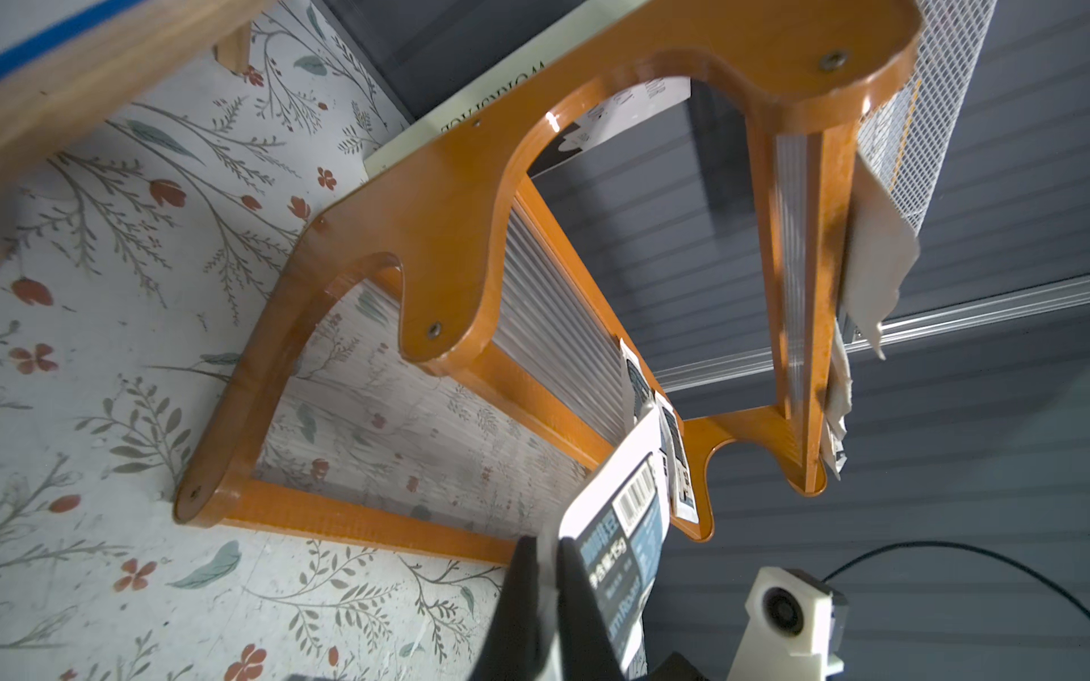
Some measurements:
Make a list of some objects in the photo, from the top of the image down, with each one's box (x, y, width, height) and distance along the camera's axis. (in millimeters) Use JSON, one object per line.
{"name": "white metal mesh", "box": [859, 0, 137, 231], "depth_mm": 362}
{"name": "book", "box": [364, 0, 283, 178], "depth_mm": 263}
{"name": "orange wooden shelf rack", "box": [175, 0, 746, 563], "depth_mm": 173}
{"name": "torn paper", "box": [841, 155, 78, 204], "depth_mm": 132}
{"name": "torn paper", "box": [824, 333, 28, 107], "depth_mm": 238}
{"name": "white camera", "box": [727, 567, 121, 114], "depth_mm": 197}

